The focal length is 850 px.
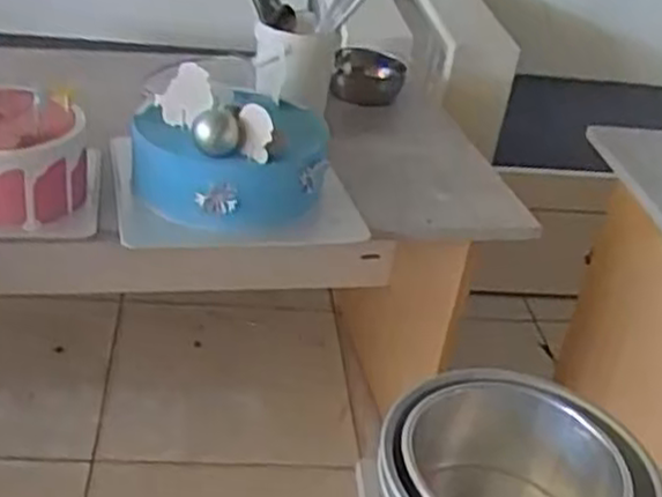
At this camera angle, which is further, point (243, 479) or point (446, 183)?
point (243, 479)

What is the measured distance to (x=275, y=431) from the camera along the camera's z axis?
1.324 metres

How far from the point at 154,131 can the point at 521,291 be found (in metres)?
1.010

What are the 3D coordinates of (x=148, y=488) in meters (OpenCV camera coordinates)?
(-0.261, 0.343, 1.202)

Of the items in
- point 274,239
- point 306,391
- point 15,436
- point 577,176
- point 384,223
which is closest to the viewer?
point 274,239

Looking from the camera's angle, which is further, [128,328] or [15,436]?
[128,328]

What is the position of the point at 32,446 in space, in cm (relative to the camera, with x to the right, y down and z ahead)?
(-43.0, 28.6, 120.8)

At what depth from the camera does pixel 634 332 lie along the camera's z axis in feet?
5.056

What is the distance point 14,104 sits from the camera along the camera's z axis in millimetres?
898

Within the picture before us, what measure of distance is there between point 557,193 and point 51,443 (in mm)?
990

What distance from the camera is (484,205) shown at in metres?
1.008

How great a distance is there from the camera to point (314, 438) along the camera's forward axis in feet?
4.324

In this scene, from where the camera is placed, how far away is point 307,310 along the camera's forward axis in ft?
4.939

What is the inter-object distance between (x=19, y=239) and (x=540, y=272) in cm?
111.4

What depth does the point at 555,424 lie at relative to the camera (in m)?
0.607

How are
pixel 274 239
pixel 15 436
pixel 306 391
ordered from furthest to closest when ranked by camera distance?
1. pixel 306 391
2. pixel 15 436
3. pixel 274 239

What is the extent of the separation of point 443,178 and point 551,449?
485 millimetres

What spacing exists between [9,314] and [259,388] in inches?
18.19

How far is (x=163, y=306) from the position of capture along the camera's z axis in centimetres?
148.8

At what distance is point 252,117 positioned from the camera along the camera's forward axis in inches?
32.89

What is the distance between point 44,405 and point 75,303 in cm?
25.7

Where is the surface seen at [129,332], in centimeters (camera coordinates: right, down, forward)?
(-35.1, 14.6, 146.5)
